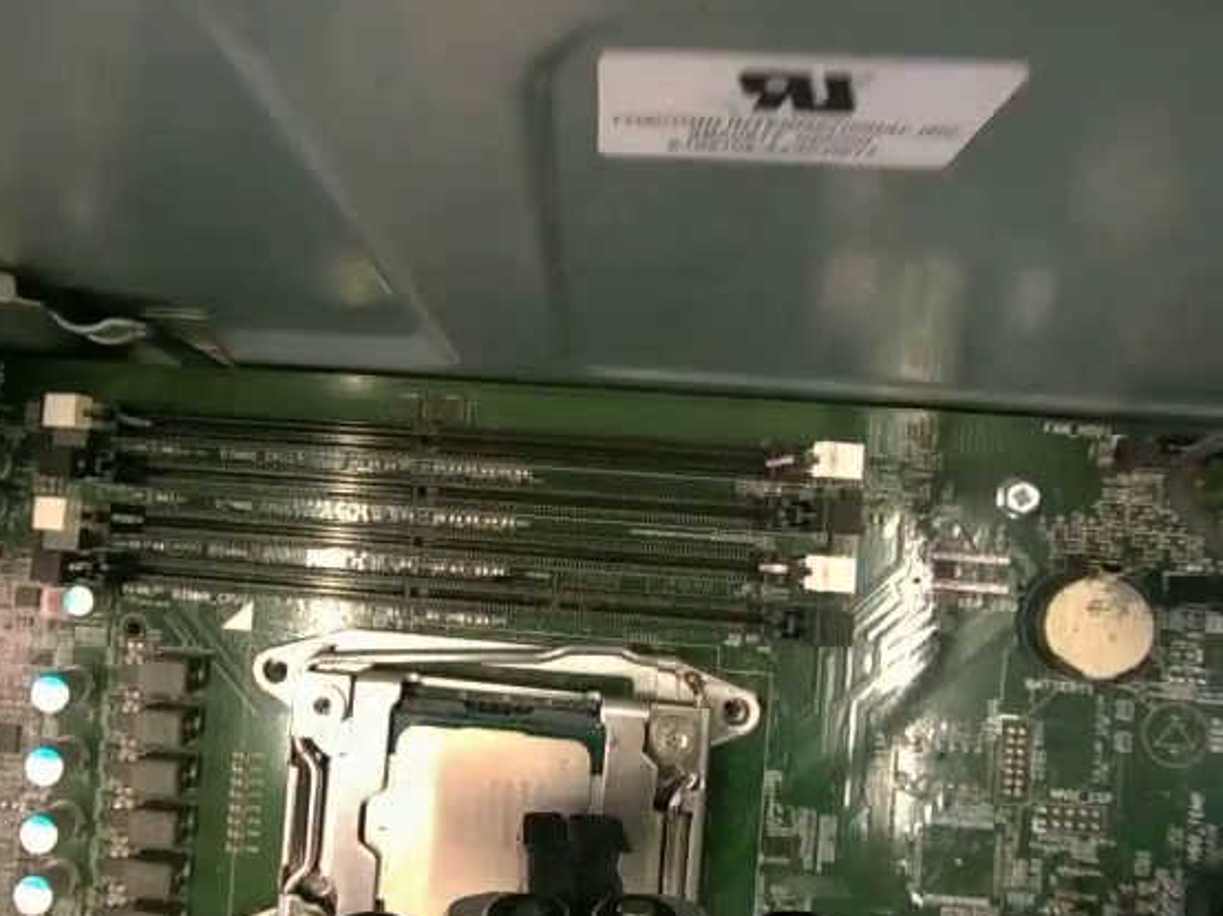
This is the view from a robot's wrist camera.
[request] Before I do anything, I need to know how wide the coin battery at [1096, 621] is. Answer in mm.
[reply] Looks like 20 mm.
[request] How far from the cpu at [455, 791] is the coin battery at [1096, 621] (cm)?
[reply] It comes to 12.8 cm.
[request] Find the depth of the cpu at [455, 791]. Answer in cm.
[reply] Its depth is about 17.3 cm.
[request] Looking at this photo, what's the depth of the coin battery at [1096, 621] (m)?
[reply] 0.166 m or so.
